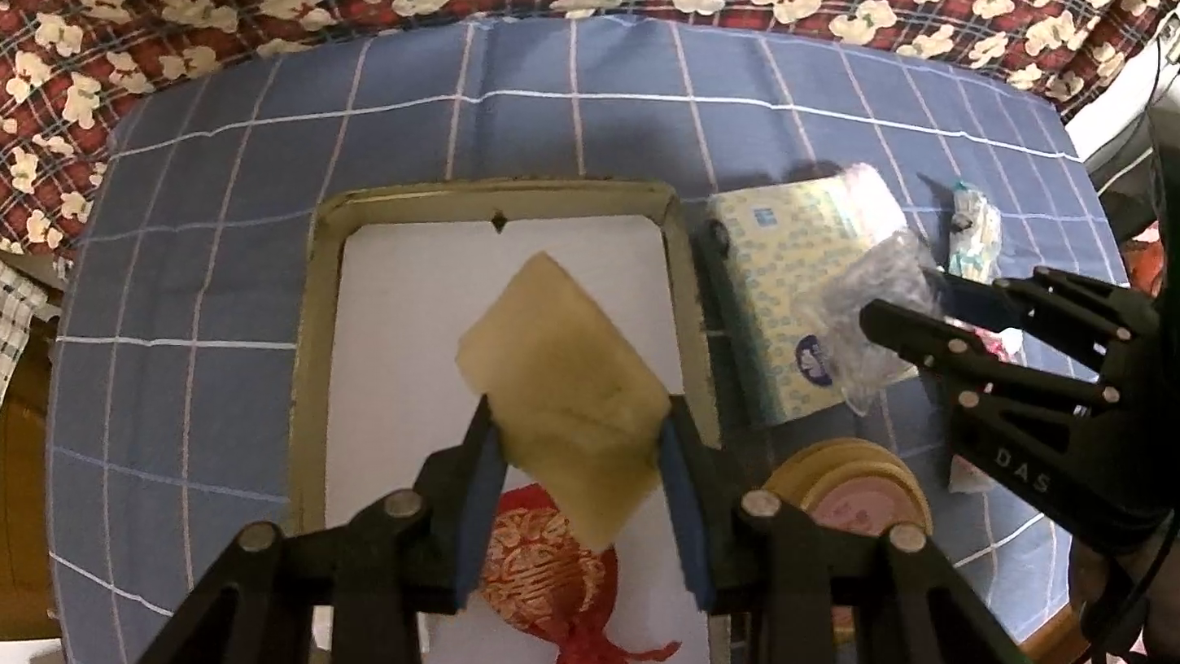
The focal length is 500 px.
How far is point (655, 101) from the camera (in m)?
0.356
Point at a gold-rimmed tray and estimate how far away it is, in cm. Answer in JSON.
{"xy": [317, 345], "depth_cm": 23.8}
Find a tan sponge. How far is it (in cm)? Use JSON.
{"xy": [561, 386], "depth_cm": 11.1}
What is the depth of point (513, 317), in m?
0.122
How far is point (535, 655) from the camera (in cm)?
20.1
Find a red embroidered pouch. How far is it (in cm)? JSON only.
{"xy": [552, 575], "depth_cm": 18.9}
